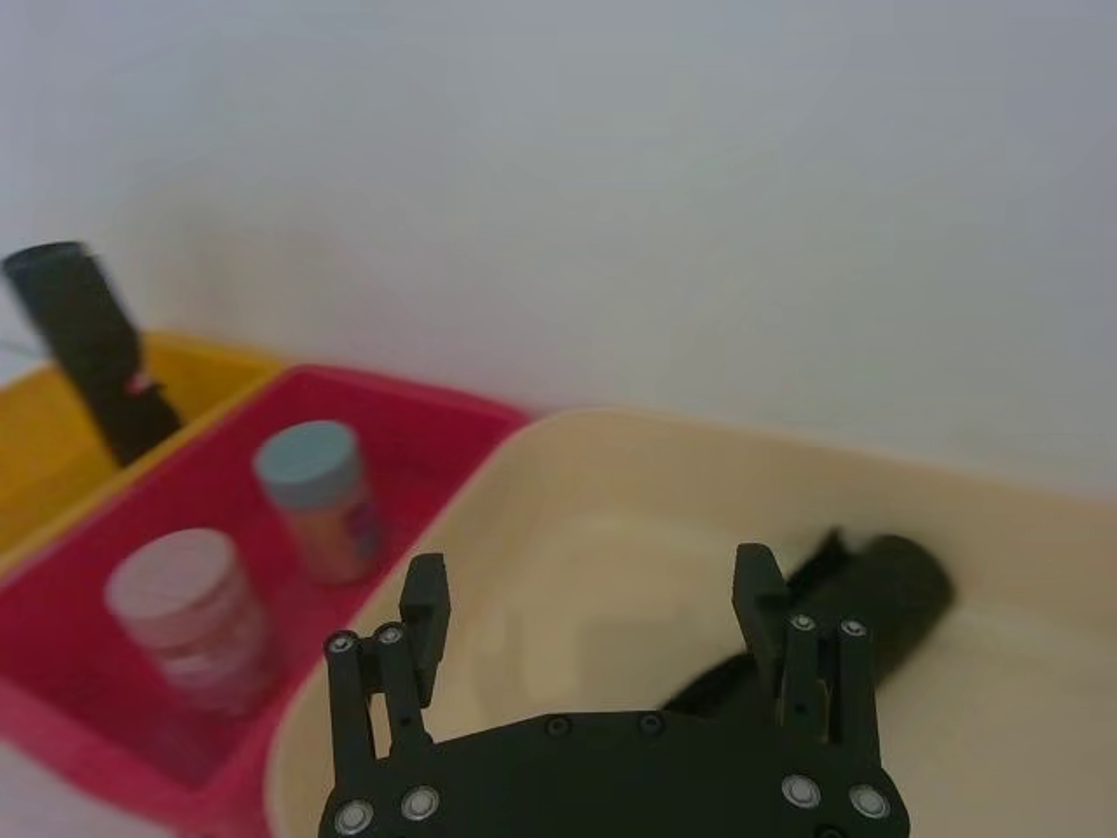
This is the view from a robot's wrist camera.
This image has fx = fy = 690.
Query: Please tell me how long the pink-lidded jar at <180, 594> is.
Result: 8.6 cm
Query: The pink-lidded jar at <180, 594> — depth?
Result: 27.9 cm
